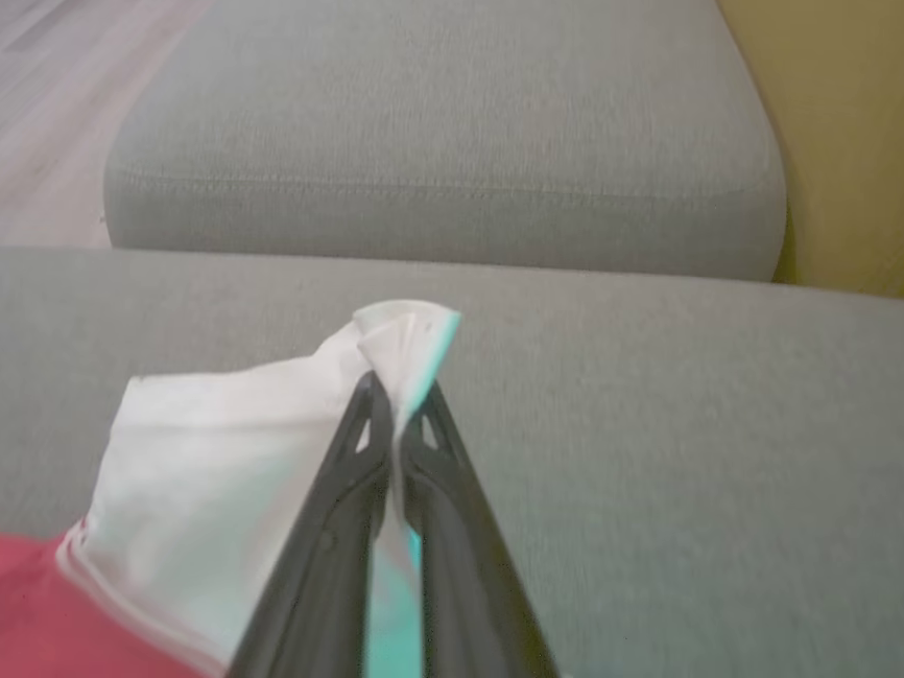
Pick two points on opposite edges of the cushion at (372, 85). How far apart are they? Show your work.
Physical size ≈ 49.5 cm
Opposite edges: (159, 74), (760, 105)
Size in the image = √((760 - 159)² + (105 - 74)²) = 602 px
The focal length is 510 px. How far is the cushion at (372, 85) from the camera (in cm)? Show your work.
Depth = focal length × physical size / size in the image = 510 × 49.5 / 602 = 41.9 cm
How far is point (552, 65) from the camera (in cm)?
39.5
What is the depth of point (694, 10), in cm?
45.1
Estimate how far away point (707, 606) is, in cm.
16.2
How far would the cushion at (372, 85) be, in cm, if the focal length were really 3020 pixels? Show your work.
Depth = focal length × physical size / size in the image = 3020 × 49.5 / 602 = 248.3 cm
